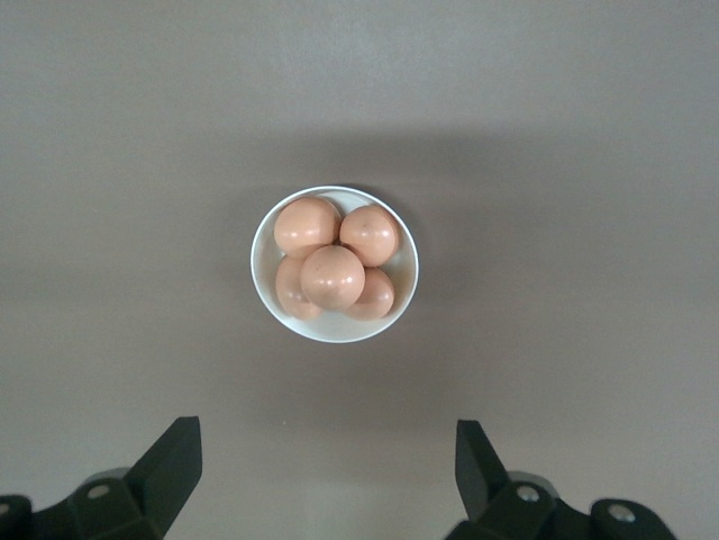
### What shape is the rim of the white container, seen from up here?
Round, like a circle

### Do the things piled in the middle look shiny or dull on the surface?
They look smooth and a bit shiny, with bright spots where the light hits them.

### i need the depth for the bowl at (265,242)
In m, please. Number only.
0.318

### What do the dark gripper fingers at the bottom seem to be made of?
They look like black plastic or dark-coated metal, with silvery round fasteners.

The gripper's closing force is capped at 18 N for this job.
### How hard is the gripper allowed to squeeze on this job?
Up to 18 N

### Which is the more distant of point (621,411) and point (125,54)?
point (621,411)

